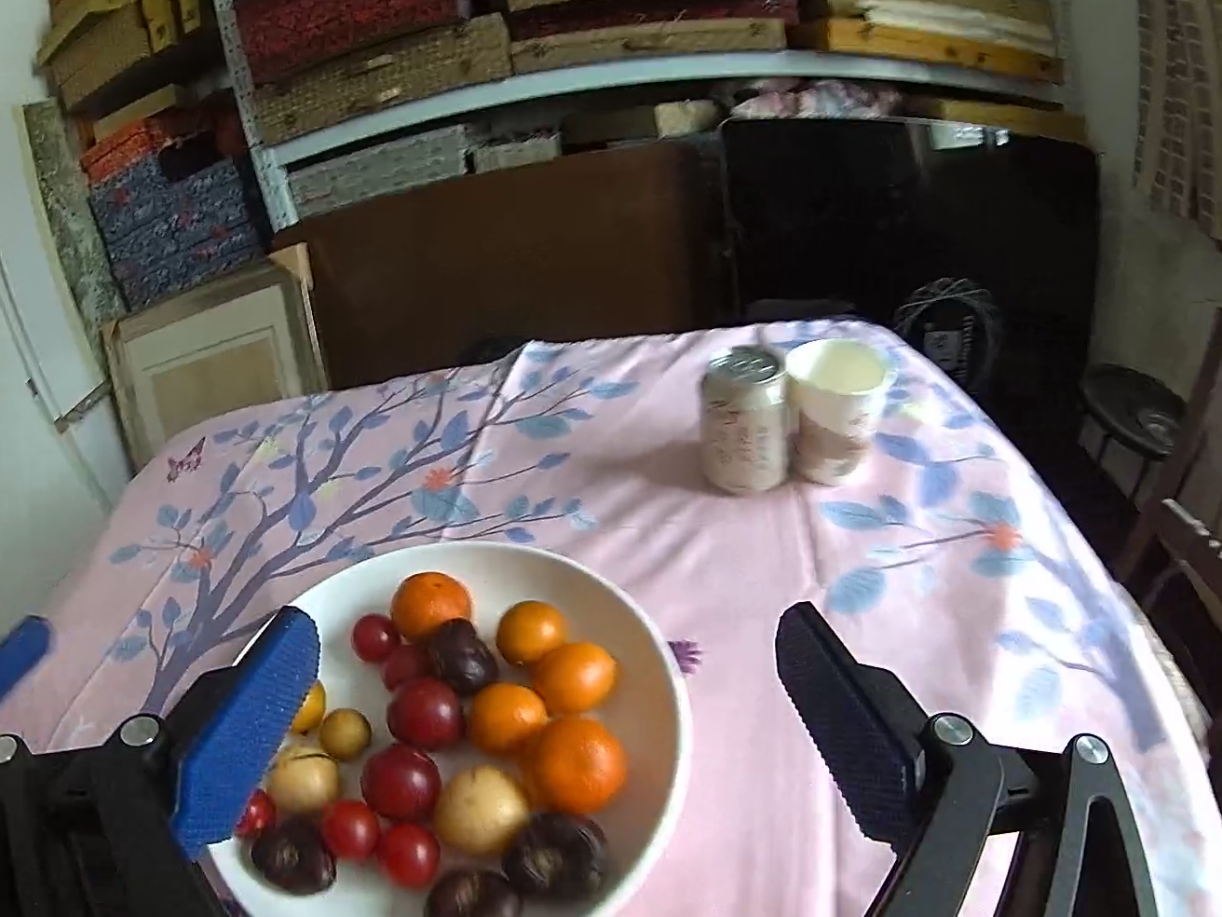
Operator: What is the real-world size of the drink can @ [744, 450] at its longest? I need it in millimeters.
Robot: 101 millimeters
